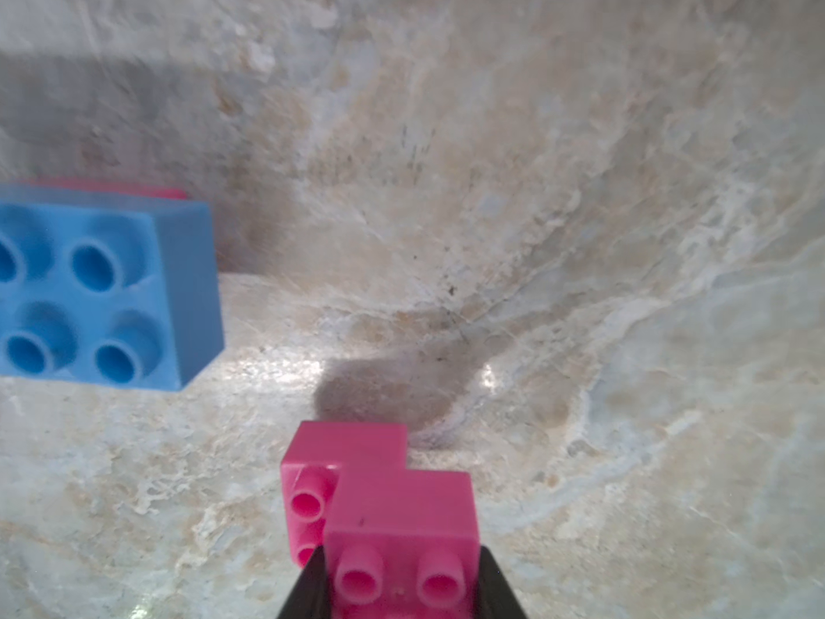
Prompt: If the blue lego brick at x=34, y=281 slides left in the image, does the sideways gap between it and the square pink plastic brick at x=402, y=543 get smaller?
a. no b. yes
Response: a

Prompt: If this photo were flipped upside down, would the square pink plastic brick at x=402, y=543 appear above the blue lego brick at x=34, y=281?
a. no b. yes
Response: b

Prompt: Which direction should a lid resting on the square pink plastic brick at x=402, y=543 be shifted in the image to cover the blue lego brick at x=34, y=281 instead, left or right?
a. right b. left
Response: b

